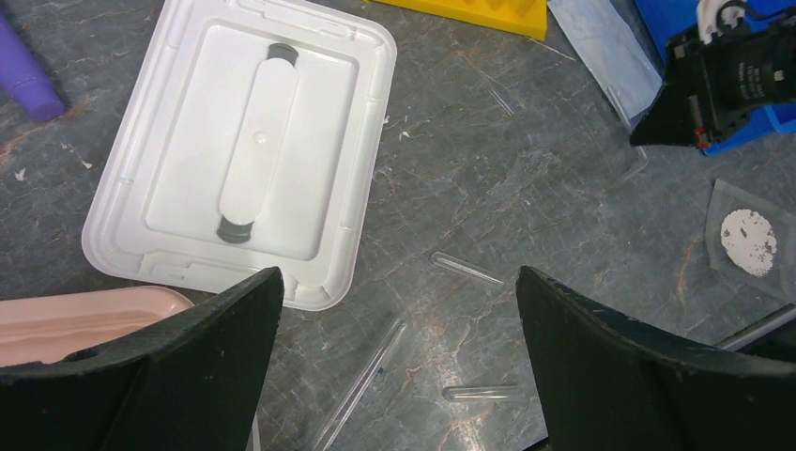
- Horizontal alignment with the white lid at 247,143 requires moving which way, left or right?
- left
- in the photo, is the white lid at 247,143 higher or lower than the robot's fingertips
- higher
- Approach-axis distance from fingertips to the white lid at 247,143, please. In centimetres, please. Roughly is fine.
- 22 centimetres
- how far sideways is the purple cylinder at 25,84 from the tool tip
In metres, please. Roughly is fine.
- left by 0.30 metres
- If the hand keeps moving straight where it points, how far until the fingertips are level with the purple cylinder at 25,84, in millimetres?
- 215 millimetres
